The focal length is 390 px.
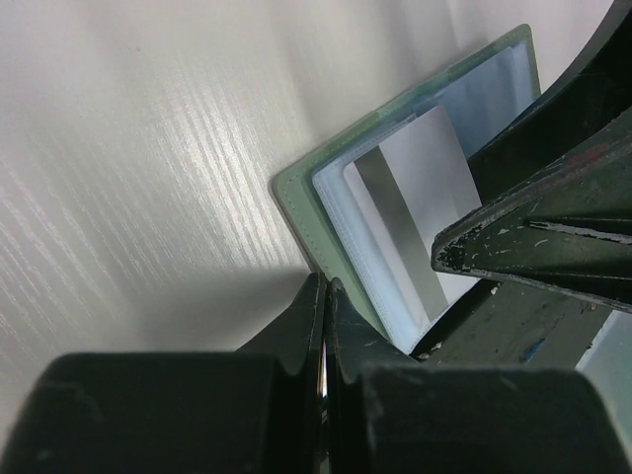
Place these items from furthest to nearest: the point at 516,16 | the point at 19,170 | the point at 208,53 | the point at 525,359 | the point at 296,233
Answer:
the point at 525,359
the point at 516,16
the point at 296,233
the point at 208,53
the point at 19,170

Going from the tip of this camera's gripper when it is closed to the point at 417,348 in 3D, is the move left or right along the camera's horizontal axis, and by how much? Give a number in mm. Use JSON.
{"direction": "right", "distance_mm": 47}

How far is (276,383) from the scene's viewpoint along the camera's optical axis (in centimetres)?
3.7

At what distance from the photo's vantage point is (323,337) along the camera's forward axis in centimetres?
9.0

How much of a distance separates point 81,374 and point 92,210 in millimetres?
87

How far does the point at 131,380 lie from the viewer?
3.3 cm

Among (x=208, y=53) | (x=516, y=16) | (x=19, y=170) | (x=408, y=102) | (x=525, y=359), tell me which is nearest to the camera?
(x=19, y=170)

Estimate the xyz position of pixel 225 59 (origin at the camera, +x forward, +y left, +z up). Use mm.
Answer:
(123, 31, 57)

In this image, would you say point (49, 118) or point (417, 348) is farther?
point (417, 348)

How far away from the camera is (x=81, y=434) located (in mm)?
30

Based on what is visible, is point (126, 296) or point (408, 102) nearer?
point (126, 296)

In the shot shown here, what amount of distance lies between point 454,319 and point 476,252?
0.086 m

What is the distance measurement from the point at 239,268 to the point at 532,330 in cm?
21.1

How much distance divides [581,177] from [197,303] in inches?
4.86

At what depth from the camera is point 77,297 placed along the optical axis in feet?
0.348

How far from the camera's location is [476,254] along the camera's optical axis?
0.135 meters

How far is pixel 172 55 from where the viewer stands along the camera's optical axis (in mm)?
114

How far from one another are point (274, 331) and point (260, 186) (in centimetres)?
6.0

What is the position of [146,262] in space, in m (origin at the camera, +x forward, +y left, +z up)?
(0.116, 0.052, -0.007)

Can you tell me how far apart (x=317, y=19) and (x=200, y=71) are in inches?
2.01

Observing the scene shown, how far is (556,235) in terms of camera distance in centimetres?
12.3

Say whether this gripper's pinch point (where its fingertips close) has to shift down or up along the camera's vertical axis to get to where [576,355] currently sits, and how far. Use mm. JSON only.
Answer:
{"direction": "down", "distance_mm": 70}

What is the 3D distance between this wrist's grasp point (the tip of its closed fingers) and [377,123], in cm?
7.0

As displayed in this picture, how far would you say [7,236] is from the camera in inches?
3.78

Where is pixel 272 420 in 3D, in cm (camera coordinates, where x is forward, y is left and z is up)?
(3.7, 0.5, -1.8)

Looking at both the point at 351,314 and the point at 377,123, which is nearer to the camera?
the point at 351,314

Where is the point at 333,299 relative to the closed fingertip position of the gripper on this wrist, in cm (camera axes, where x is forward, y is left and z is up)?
(-3.3, -0.3, 0.1)
